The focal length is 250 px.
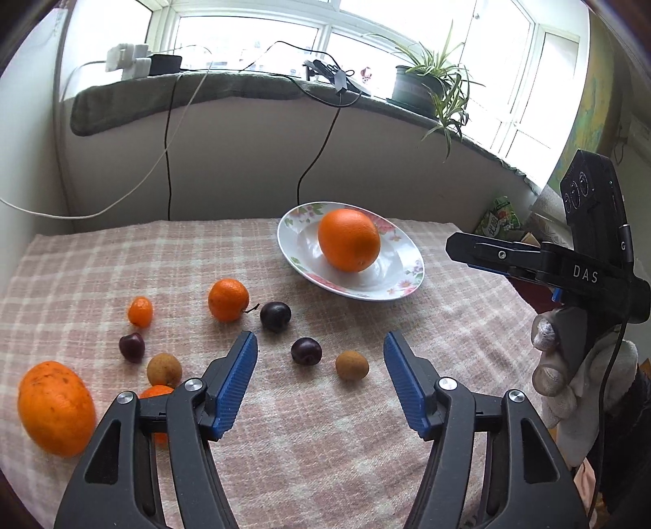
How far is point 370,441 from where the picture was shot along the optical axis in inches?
6.10

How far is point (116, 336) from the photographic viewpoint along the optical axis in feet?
0.534

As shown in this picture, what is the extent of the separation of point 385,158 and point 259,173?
0.266m

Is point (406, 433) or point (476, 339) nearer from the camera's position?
point (406, 433)

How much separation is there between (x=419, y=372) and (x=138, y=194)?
1.576ft

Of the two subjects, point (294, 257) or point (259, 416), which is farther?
point (294, 257)

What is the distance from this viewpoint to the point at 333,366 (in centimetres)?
20.4

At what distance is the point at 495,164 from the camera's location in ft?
1.947

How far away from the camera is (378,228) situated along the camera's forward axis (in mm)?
344

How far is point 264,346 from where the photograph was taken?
202 millimetres

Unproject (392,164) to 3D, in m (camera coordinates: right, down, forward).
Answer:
(0.157, -0.235, 0.502)

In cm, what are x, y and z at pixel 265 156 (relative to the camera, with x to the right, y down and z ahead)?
(-9.6, -20.1, 39.9)

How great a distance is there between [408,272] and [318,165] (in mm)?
283

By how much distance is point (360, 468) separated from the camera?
0.137 meters

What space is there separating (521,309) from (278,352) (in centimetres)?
40.0

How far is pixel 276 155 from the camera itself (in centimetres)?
40.6

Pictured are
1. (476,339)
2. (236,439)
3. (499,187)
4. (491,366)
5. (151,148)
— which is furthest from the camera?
(499,187)

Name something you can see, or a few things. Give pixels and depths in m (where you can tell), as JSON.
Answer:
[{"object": "mandarin", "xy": [228, 299], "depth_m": 0.192}, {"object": "potted plant", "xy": [423, 88]}, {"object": "large orange", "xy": [55, 407]}, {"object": "flowered white plate", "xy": [401, 281], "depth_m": 0.272}, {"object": "big orange", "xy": [349, 239], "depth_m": 0.243}, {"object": "padded sill", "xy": [228, 92], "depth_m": 0.297}]
